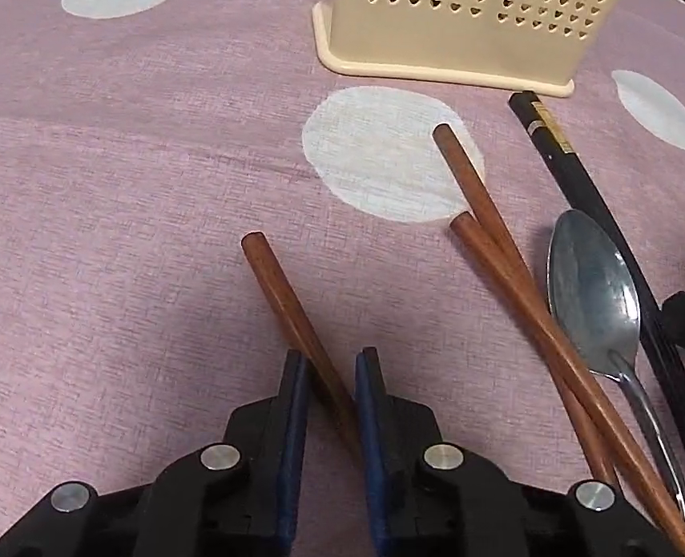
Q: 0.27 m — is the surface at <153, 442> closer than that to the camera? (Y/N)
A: Y.
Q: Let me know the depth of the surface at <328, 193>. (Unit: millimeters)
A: Around 164 mm.
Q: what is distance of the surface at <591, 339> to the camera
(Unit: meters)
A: Roughly 0.142 m.
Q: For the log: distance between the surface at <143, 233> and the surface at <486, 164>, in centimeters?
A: Estimated: 12.9 cm.
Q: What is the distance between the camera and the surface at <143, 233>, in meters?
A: 0.146 m from the camera.
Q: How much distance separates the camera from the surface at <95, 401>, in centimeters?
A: 11.9 cm.
